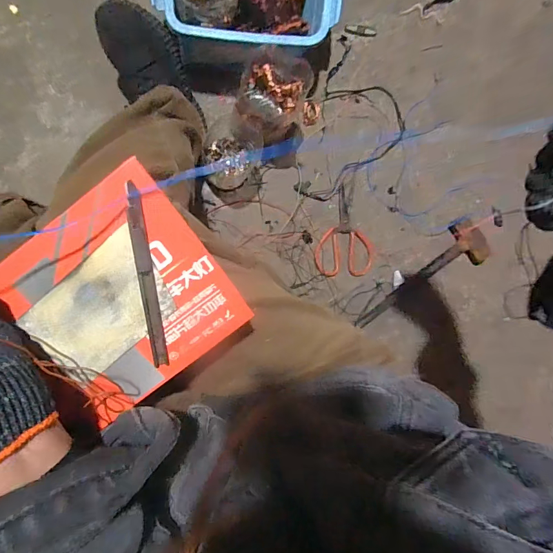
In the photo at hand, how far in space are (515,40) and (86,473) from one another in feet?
3.54

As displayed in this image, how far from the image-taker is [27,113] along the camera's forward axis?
2.260ft

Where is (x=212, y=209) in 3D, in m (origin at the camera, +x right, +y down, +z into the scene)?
(-0.138, -0.134, 0.770)

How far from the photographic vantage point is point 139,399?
0.29m

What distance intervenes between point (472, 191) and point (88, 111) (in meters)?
0.79

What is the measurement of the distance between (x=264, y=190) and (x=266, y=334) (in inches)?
18.77

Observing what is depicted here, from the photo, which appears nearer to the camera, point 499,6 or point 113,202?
point 113,202

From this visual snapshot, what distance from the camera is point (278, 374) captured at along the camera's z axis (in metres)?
0.38

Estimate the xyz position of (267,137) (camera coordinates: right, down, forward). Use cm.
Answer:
(-2.5, -24.6, 70.3)

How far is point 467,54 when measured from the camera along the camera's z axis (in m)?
0.86

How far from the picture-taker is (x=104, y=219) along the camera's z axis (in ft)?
0.80

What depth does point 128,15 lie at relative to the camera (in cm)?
57.6

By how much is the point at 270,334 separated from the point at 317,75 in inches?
24.69

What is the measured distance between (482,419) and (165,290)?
32.73 inches

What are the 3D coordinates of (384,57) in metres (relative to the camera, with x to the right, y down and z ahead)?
(0.199, -0.425, 0.827)

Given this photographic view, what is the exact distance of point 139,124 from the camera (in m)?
0.48

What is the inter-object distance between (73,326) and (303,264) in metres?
0.59

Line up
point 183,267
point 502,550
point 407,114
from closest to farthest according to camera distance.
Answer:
1. point 502,550
2. point 183,267
3. point 407,114

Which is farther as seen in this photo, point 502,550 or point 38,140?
point 38,140

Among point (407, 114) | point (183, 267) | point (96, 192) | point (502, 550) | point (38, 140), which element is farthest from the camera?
point (407, 114)

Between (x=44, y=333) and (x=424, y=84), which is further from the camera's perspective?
(x=424, y=84)

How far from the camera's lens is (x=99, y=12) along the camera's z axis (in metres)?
0.57

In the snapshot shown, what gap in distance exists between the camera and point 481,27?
86.0cm
